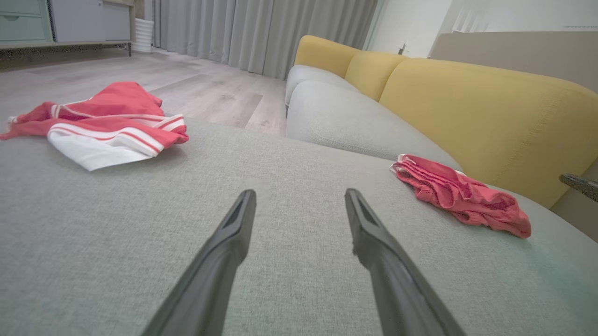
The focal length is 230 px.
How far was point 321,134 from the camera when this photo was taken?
665 mm

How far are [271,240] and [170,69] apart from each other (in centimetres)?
267.5

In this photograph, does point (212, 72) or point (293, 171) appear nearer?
point (293, 171)

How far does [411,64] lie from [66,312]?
1.66m

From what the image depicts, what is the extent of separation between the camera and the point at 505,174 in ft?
2.23

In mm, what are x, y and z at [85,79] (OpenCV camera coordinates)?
(-1439, -670, 1475)

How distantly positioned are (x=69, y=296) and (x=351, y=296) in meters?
0.20

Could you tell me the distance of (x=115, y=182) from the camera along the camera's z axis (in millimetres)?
227

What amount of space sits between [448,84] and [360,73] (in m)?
1.31

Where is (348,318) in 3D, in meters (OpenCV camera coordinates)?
(0.038, 0.107, 0.173)

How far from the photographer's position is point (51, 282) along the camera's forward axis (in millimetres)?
141

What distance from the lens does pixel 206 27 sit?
3.16 m

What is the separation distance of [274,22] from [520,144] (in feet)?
11.27

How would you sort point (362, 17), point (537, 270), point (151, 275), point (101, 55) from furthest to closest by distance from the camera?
point (362, 17) > point (101, 55) > point (537, 270) > point (151, 275)

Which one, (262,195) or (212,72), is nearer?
(262,195)

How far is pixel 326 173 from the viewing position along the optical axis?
13.53 inches

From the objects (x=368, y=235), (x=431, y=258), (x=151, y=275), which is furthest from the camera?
(x=431, y=258)

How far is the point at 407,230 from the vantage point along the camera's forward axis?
0.888ft

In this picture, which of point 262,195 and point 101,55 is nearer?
point 262,195

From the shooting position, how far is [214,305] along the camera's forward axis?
0.06 meters

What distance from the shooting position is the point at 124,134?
0.833 feet

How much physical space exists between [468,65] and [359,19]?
2851 millimetres

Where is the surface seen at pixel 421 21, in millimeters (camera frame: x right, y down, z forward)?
(1041, -1335, 1885)
